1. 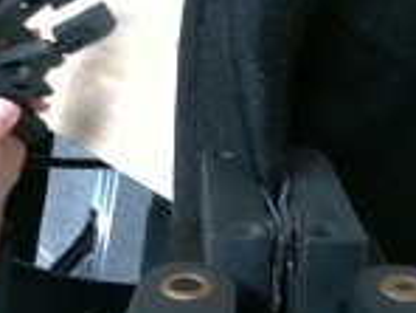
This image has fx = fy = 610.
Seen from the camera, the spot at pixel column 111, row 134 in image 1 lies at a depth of 497 millimetres.
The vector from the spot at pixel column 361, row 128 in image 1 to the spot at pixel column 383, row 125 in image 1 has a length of 5 millimetres.
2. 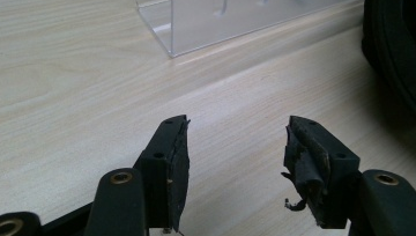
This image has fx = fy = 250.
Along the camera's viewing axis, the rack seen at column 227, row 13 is 181 millimetres out.
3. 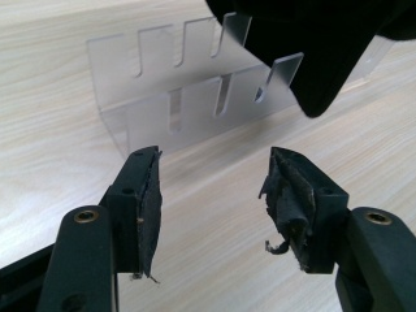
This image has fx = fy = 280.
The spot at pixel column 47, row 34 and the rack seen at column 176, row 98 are 204 millimetres apart.
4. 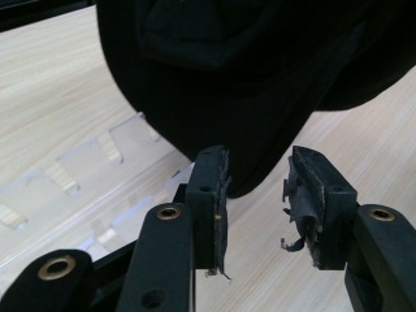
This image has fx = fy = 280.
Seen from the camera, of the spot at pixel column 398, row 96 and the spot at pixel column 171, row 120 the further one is the spot at pixel column 398, row 96.
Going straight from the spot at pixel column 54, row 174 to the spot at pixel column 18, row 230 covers 44 millimetres.
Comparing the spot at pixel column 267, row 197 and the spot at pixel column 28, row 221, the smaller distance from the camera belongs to the spot at pixel column 28, row 221.
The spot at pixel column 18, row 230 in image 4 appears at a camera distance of 211 millimetres.
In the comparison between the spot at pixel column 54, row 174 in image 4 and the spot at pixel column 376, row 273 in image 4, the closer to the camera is the spot at pixel column 376, row 273 in image 4.
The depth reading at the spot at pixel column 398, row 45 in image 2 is 158 millimetres.
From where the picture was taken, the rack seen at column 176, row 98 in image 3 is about 180 millimetres away.
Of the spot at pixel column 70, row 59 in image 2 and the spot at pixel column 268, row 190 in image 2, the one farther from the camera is the spot at pixel column 70, row 59 in image 2.
